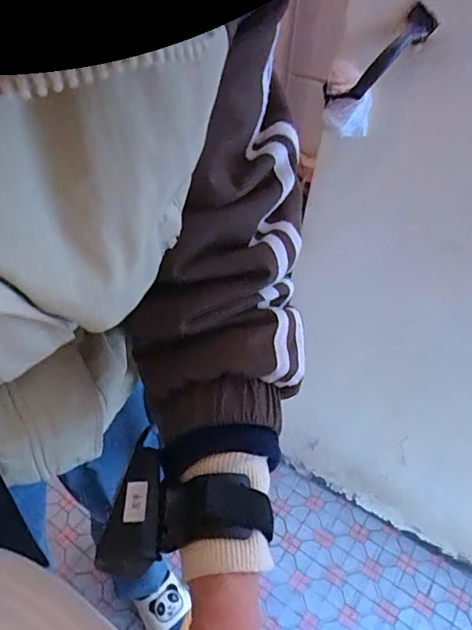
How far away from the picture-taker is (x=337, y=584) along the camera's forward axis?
107.2cm

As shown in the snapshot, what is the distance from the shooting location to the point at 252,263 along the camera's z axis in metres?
0.29

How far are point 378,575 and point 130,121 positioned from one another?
1189mm

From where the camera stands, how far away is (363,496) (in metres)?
1.17

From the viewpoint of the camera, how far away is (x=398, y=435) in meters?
1.06

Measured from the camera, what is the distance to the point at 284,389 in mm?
323

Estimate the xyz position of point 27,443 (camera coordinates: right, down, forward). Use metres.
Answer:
(-0.151, 0.093, 0.345)

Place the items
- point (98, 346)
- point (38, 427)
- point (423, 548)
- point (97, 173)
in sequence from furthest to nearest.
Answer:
point (423, 548) > point (98, 346) > point (38, 427) > point (97, 173)

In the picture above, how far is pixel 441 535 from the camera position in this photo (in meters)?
1.09

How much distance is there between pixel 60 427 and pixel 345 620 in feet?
3.08

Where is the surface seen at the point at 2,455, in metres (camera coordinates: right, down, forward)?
(-0.166, 0.100, 0.337)

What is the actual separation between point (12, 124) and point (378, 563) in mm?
1214

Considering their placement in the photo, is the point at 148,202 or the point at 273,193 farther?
the point at 273,193

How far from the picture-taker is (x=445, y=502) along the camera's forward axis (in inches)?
41.15

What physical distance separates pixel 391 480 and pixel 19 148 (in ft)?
3.71

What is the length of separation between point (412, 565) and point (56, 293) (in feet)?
3.93

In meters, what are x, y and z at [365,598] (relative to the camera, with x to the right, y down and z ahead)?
(0.288, 0.627, 1.058)

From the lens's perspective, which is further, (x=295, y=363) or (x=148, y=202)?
(x=295, y=363)

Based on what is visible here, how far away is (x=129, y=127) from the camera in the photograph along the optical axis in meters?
0.18

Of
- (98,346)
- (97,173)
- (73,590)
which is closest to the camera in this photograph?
(97,173)

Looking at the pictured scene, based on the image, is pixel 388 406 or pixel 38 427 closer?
pixel 38 427

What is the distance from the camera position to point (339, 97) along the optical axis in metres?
0.67

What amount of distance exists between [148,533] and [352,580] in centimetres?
99.7
